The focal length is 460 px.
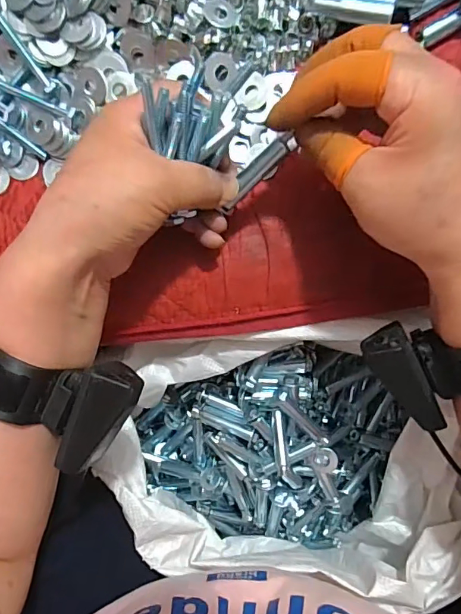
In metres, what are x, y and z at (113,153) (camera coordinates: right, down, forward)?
(-0.058, -0.074, 0.238)

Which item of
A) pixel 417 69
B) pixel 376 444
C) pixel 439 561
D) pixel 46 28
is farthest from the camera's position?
pixel 376 444

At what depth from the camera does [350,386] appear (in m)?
0.432

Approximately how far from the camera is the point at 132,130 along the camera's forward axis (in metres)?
0.251

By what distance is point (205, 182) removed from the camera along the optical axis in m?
0.264

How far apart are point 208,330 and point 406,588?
0.237 meters

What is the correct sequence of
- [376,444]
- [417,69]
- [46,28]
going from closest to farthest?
[417,69] < [46,28] < [376,444]

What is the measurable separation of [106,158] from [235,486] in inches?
11.87

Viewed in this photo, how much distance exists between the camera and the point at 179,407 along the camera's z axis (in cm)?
44.5

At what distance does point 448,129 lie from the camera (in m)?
0.220

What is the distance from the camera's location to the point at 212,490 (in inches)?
16.04

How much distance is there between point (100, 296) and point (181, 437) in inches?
8.72

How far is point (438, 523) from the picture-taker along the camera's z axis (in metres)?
0.364

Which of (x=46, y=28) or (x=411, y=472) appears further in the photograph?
(x=411, y=472)

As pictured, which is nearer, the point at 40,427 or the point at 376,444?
the point at 40,427

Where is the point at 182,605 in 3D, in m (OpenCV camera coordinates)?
(-0.028, 0.177, 0.250)

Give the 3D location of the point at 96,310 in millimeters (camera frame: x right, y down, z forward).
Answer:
(-81, 4, 274)

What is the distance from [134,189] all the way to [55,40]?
142 mm

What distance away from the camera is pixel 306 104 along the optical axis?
244mm

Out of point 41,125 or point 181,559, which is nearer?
point 41,125

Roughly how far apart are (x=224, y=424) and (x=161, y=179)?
8.95 inches

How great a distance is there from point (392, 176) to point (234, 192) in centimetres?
9.0

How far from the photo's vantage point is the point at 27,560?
0.910ft
